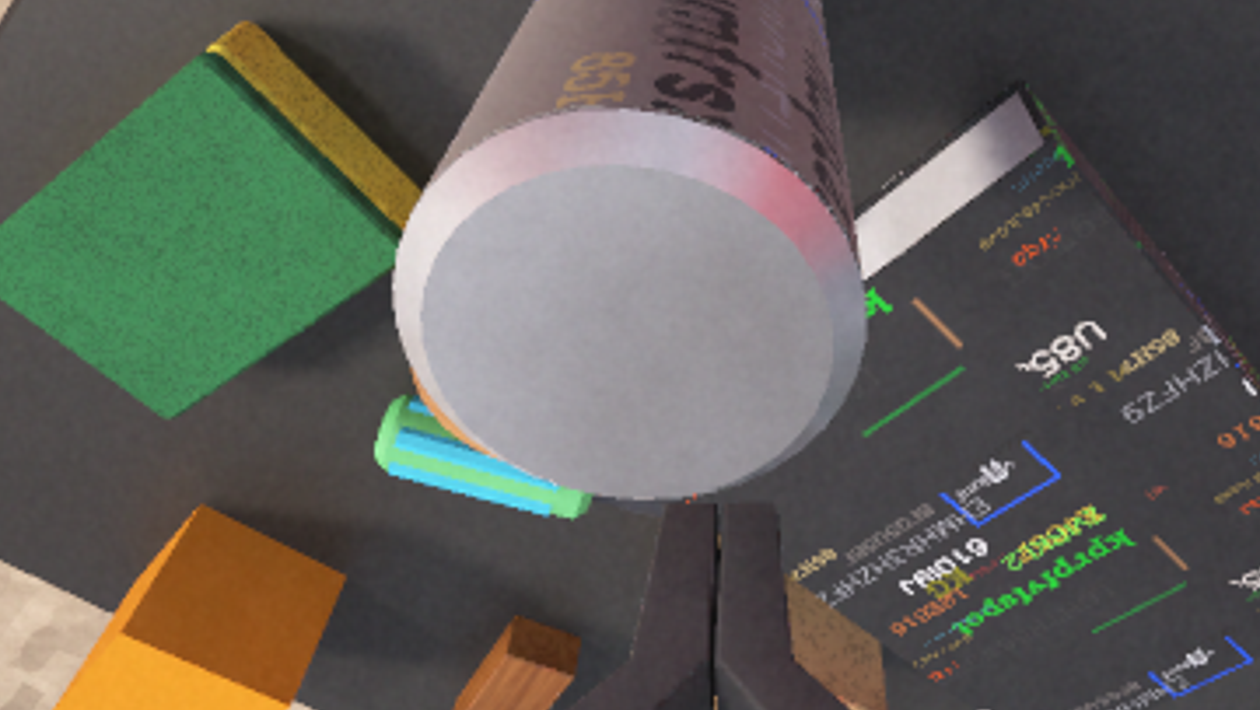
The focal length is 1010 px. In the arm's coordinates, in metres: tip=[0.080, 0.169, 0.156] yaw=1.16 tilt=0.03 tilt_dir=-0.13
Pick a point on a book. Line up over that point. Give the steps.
Book: at (1058, 456)
Spot straight below the gripper: (737, 184)
Gap right in the image ≈ 0.081 m
Gap up in the image ≈ -0.060 m
Image right, in the arm's axes = (cos(yaw), sin(yaw)) = (cos(1.16), sin(1.16)) = (0.399, 0.917)
Image up, in the arm's axes = (-sin(yaw), cos(yaw)) = (-0.917, 0.399)
Move = gap right × image right + gap up × image up = 0.081 × (0.399, 0.917) + (-0.060) × (-0.917, 0.399) = (0.087, 0.050) m
Goal = tip + move = (0.080, 0.169) + (0.087, 0.050) = (0.167, 0.219) m
Distance to move = √(0.087² + 0.050²) = 0.100 m
Already lined up (within 0.02 m)? 0.100 ≥ 0.02, so no
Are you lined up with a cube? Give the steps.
Cube: at (204, 645)
Spot straight below the gripper: (737, 184)
Gap right in the image ≈ -0.151 m
Gap up in the image ≈ -0.118 m
Image right, in the arm's axes = (cos(yaw), sin(yaw)) = (cos(1.16), sin(1.16)) = (0.399, 0.917)
Image up, in the arm's axes = (-sin(yaw), cos(yaw)) = (-0.917, 0.399)
Move = gap right × image right + gap up × image up = -0.151 × (0.399, 0.917) + (-0.118) × (-0.917, 0.399) = (0.048, -0.186) m
Goal = tip + move = (0.080, 0.169) + (0.048, -0.186) = (0.128, -0.017) m
Distance to move = √(0.048² + (-0.186)²) = 0.192 m
Lined up (within 0.02 m)? 0.192 ≥ 0.02, so no
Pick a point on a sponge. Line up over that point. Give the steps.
Sponge: at (204, 229)
Spot straight below the gripper: (737, 184)
Gap right in the image ≈ -0.117 m
Gap up in the image ≈ 0.004 m
Image right, in the arm's axes = (cos(yaw), sin(yaw)) = (cos(1.16), sin(1.16)) = (0.399, 0.917)
Image up, in the arm's axes = (-sin(yaw), cos(yaw)) = (-0.917, 0.399)
Move = gap right × image right + gap up × image up = -0.117 × (0.399, 0.917) + 0.004 × (-0.917, 0.399) = (-0.050, -0.106) m
Goal = tip + move = (0.080, 0.169) + (-0.050, -0.106) = (0.030, 0.063) m
Distance to move = √((-0.050)² + (-0.106)²) = 0.117 m
Already lined up (within 0.02 m)? 0.117 ≥ 0.02, so no
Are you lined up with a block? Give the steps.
Block: at (516, 687)
Spot straight below the gripper: (737, 184)
Gap right in the image ≈ -0.079 m
Gap up in the image ≈ -0.175 m
Image right, in the arm's axes = (cos(yaw), sin(yaw)) = (cos(1.16), sin(1.16)) = (0.399, 0.917)
Image up, in the arm's axes = (-sin(yaw), cos(yaw)) = (-0.917, 0.399)
Move = gap right × image right + gap up × image up = -0.079 × (0.399, 0.917) + (-0.175) × (-0.917, 0.399) = (0.129, -0.142) m
Goal = tip + move = (0.080, 0.169) + (0.129, -0.142) = (0.209, 0.027) m
Distance to move = √(0.129² + (-0.142)²) = 0.192 m
Lined up (within 0.02 m)? 0.192 ≥ 0.02, so no
